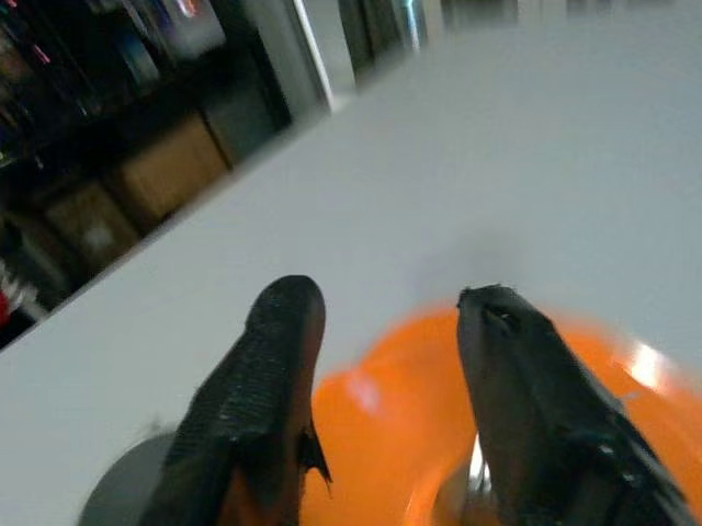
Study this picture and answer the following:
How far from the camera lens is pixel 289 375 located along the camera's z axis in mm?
66

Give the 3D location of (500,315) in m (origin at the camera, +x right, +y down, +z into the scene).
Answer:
(0.026, 0.009, 0.079)

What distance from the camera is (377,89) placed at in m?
0.861

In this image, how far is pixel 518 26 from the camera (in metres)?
0.905

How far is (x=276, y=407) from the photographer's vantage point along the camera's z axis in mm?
61

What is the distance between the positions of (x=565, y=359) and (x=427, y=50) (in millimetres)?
997

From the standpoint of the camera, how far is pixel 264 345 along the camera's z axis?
70 millimetres

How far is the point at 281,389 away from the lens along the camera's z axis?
0.209 feet

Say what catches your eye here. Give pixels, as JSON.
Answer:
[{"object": "bowl", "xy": [395, 439]}]

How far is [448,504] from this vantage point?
0.717 feet

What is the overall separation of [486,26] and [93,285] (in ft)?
2.951

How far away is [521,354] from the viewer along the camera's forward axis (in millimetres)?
71

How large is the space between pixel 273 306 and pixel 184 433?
1.11 inches

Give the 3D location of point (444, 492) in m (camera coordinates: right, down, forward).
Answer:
(0.046, 0.115, 0.224)
